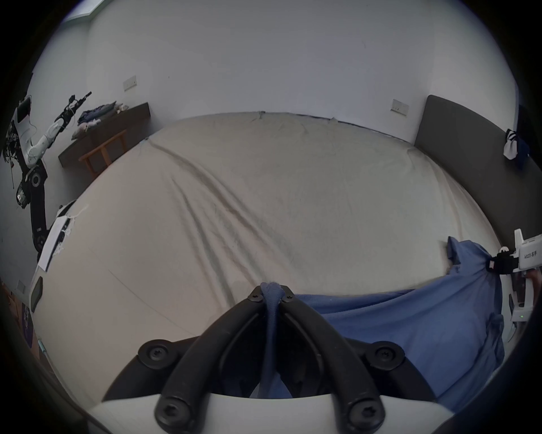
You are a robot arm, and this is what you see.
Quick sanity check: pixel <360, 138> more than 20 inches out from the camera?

yes

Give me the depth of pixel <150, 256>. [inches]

8.4 inches

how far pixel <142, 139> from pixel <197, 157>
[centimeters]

126.1 centimeters

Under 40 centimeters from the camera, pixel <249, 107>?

no

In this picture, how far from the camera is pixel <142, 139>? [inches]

41.8 inches

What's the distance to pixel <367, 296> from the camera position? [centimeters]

17.7 centimeters

